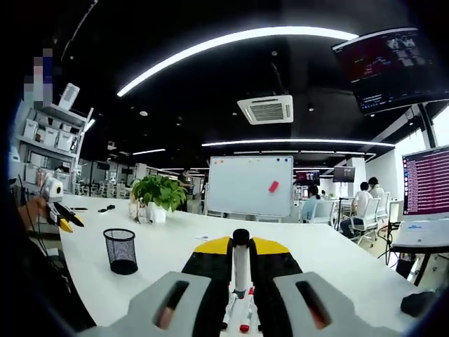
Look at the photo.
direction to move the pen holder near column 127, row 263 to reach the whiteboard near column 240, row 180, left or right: right
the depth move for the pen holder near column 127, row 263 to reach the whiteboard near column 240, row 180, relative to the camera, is farther
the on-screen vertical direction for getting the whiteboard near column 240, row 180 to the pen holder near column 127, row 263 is down
